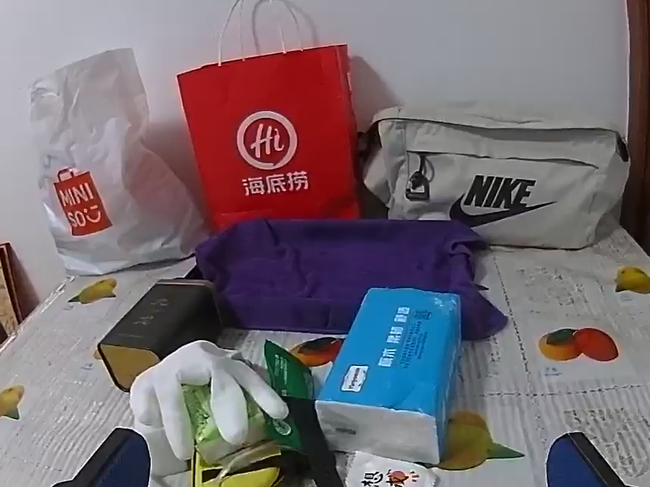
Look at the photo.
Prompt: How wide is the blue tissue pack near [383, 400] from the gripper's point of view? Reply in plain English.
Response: 9.0 cm or so.

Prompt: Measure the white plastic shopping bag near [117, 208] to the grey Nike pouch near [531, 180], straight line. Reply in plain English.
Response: Straight line: 56.1 cm.

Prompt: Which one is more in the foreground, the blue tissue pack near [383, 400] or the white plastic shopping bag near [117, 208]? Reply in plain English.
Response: Closer: the blue tissue pack

